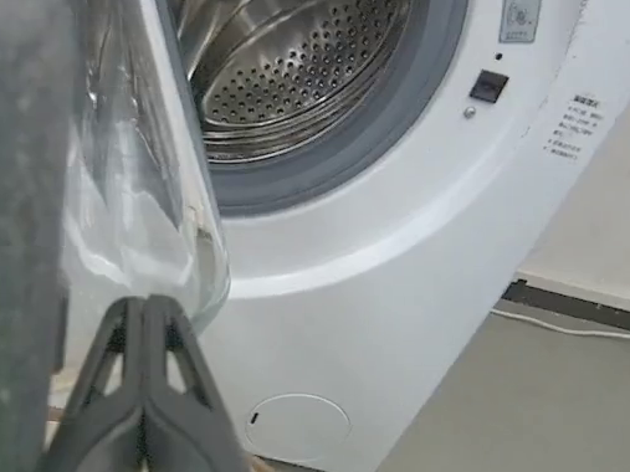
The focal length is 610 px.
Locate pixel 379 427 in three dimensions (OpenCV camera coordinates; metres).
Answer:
(0.068, 0.210, 0.685)

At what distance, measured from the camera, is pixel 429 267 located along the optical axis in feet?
1.893

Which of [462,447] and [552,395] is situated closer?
[462,447]

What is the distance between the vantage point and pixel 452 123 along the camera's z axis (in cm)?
53.3

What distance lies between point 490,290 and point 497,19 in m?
0.231

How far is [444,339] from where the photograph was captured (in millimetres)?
623

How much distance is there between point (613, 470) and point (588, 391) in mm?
173

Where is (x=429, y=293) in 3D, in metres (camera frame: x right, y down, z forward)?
(0.099, 0.054, 0.592)

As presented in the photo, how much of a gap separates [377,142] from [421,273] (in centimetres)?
12.8

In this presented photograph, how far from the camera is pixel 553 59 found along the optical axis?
0.507 meters

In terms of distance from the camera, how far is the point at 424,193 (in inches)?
22.05

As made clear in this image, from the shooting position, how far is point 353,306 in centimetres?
59.3

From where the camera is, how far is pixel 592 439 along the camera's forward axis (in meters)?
1.018

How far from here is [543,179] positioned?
1.779 ft

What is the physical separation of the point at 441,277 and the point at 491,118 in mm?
142

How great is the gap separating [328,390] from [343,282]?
14.0 centimetres

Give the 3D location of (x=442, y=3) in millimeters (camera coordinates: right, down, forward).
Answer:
(87, -167, 480)

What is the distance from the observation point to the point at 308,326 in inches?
23.69

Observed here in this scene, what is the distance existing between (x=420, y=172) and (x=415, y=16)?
0.405ft
